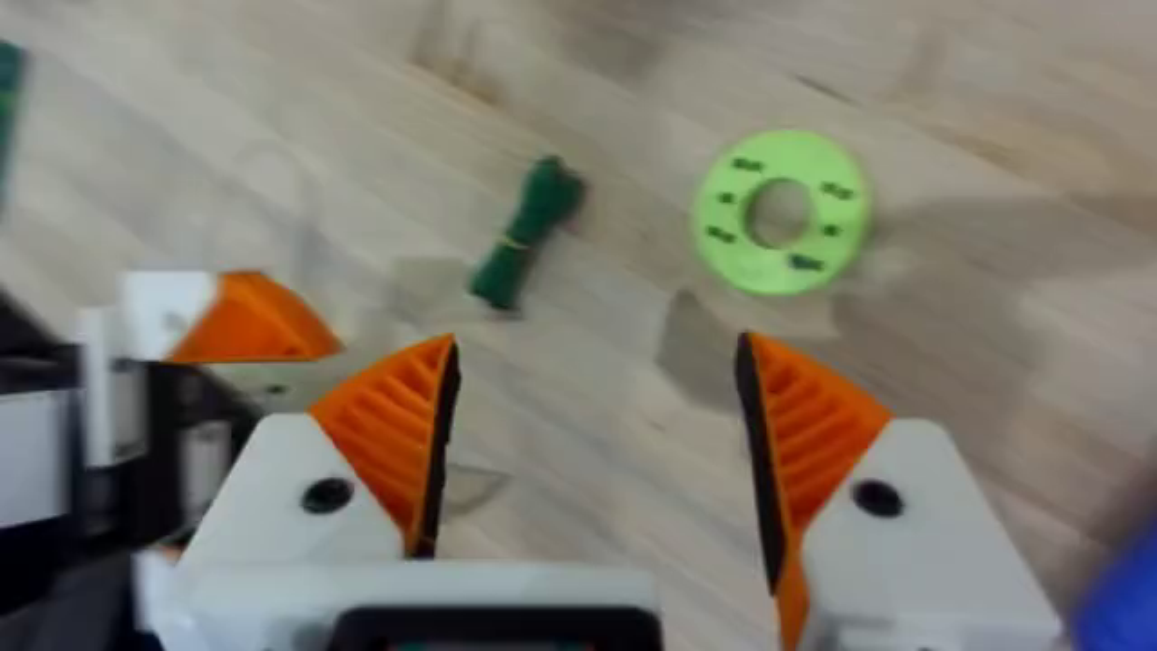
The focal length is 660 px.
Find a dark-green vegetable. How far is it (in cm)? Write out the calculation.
Pixel: (525, 230)
Opposite edges: (484, 299), (566, 169)
Size in the image = sqrt((566 - 484)**2 + (299 - 169)**2) = 154 px
Physical size ~ 9.4 cm
Depth = focal length * physical size / size in the image = 660 * 9.4 / 154 = 40.3 cm
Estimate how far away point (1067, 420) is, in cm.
32.9
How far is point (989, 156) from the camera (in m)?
0.328
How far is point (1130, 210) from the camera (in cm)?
31.0
